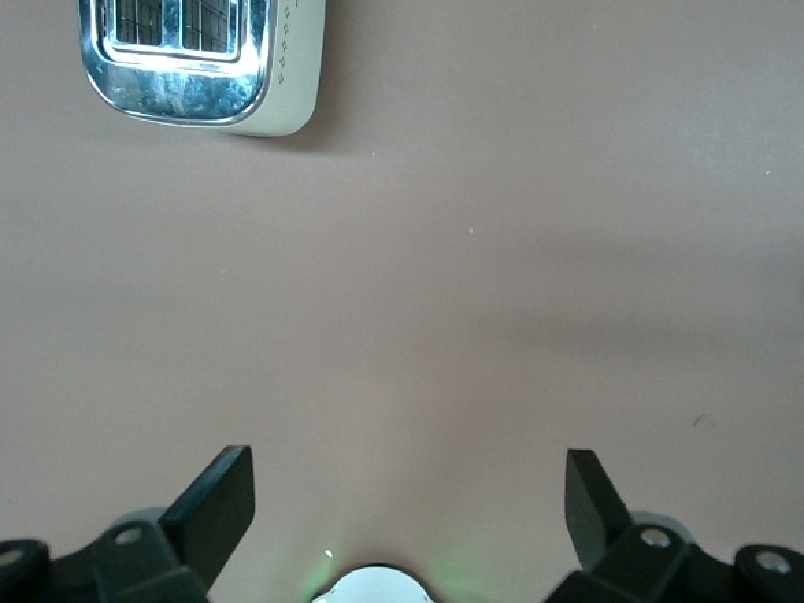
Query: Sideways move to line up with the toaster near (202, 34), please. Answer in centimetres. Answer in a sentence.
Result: Relative to the jaws, the side-to-side position of the toaster near (202, 34) is 19cm to the left.
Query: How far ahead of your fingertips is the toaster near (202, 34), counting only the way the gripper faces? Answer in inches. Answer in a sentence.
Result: The remaining forward travel before the fingers are even with the toaster near (202, 34) is 12in.
